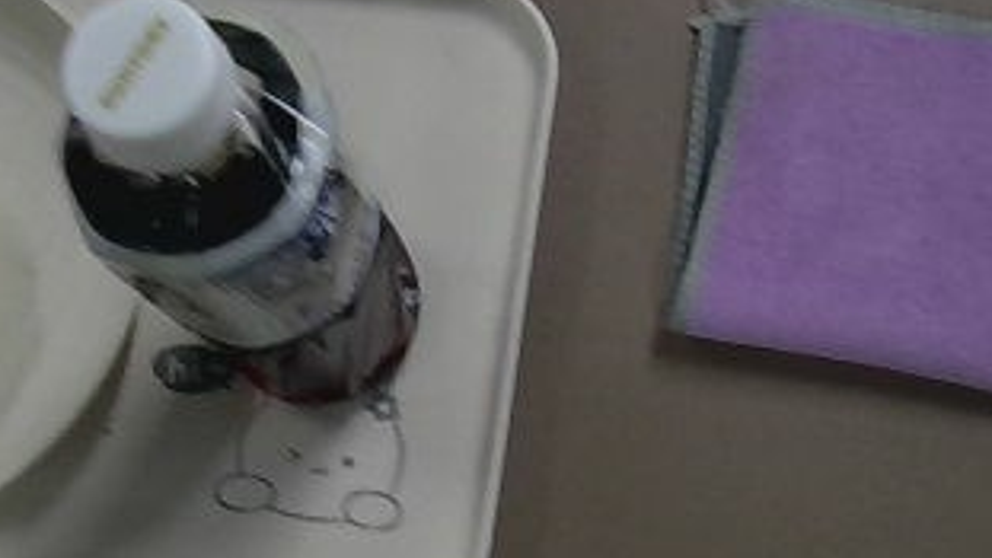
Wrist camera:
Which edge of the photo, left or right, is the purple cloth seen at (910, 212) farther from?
left

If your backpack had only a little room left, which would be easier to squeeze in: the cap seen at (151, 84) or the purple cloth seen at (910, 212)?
the cap

